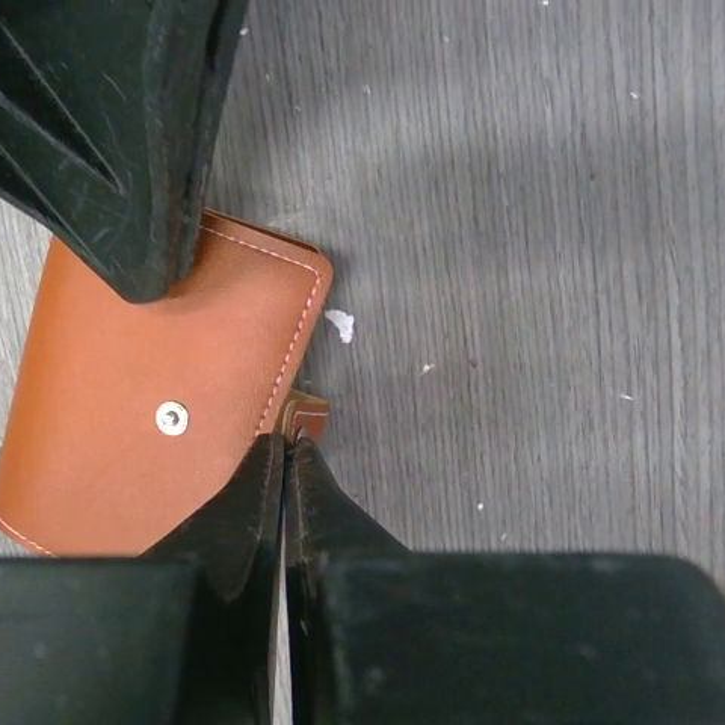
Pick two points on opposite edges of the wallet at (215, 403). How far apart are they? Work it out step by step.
True size ≈ 8.4 cm
Opposite edges: (23, 358), (321, 428)
Size in the image = √((321 − 23)² + (428 − 358)²) = 306 px
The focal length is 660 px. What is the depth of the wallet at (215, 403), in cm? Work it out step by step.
Distance from the camera = focal length × true size ÷ size in the image = 660 × 8.4 ÷ 306 = 18.1 cm
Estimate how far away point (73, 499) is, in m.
0.174
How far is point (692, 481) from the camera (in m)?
0.184
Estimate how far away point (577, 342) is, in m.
0.180
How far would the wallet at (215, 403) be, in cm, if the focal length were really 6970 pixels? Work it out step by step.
Distance from the camera = focal length × true size ÷ size in the image = 6970 × 8.4 ÷ 306 = 191.3 cm
